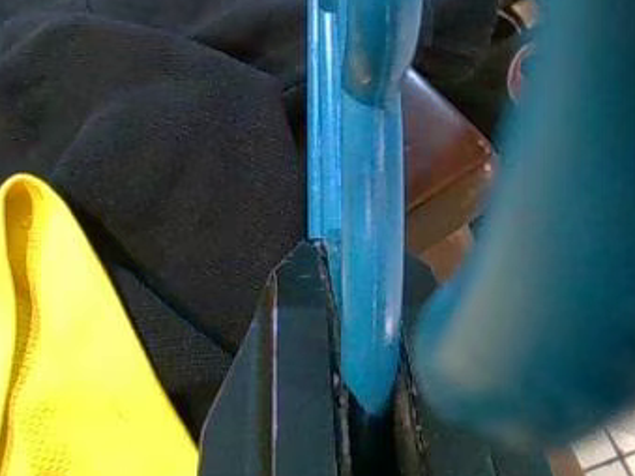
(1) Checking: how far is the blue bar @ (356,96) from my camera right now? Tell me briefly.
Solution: Estimated at 0.068 m.
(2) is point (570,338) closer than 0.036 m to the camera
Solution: no
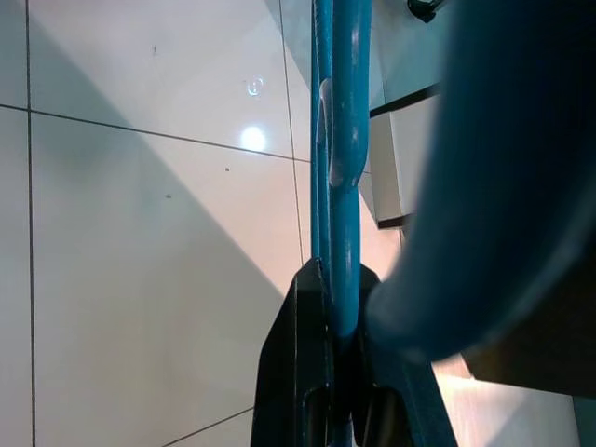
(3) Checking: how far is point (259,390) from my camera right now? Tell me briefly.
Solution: Estimated at 0.065 m.
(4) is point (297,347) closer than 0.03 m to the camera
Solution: no
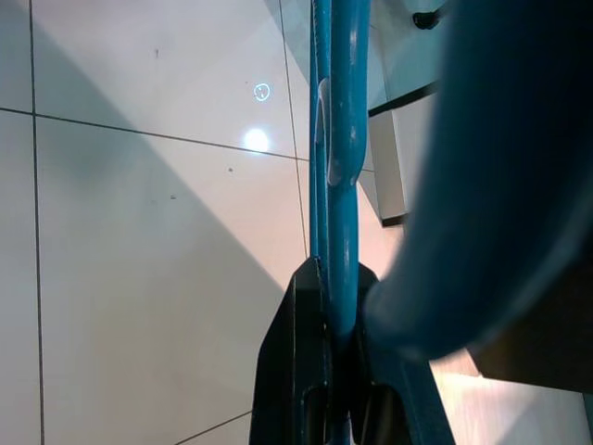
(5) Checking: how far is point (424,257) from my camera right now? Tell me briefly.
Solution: Estimated at 0.071 m.
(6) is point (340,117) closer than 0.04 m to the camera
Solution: no
